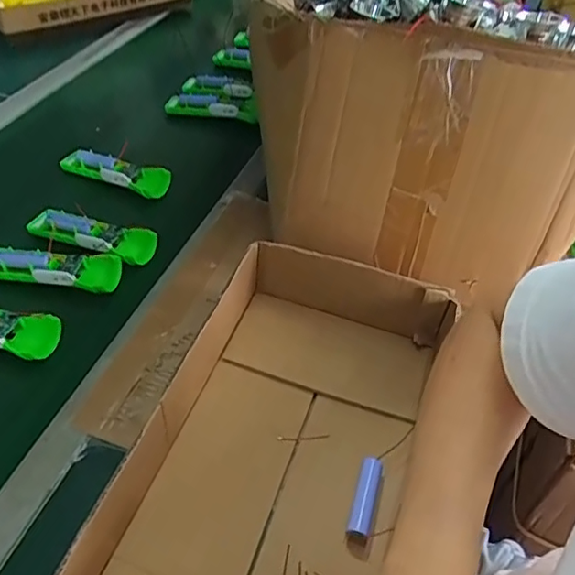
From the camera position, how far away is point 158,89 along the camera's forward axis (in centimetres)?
121.4

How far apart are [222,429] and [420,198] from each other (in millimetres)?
288

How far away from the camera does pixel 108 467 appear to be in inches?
19.40

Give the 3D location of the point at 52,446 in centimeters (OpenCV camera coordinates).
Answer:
(-20.3, 13.7, 49.3)

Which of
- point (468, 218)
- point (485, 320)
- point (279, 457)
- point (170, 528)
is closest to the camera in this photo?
point (485, 320)

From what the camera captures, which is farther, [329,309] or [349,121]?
[329,309]

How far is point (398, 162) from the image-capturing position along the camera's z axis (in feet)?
1.754

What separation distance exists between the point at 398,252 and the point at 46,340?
36.5 centimetres

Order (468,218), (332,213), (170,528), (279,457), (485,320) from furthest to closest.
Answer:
(468,218) → (332,213) → (279,457) → (170,528) → (485,320)

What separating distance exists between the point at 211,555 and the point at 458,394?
8.79 inches

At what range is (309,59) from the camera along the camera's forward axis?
0.501m

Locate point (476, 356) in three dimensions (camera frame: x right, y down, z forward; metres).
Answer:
(0.129, 0.047, 0.387)

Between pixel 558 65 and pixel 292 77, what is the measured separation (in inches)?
8.83

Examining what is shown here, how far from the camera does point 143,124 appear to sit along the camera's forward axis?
129.9 cm

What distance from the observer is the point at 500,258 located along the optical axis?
0.956 metres

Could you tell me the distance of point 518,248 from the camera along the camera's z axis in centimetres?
93.3

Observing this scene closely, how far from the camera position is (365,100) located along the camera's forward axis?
49.9 centimetres

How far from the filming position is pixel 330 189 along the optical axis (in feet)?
1.841

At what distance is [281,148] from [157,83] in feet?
2.432

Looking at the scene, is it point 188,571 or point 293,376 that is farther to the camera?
point 293,376

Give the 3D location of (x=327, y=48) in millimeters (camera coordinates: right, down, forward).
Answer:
(34, -204, 487)

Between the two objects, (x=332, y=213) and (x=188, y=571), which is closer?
(x=188, y=571)

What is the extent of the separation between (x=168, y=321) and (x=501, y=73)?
39.8 cm
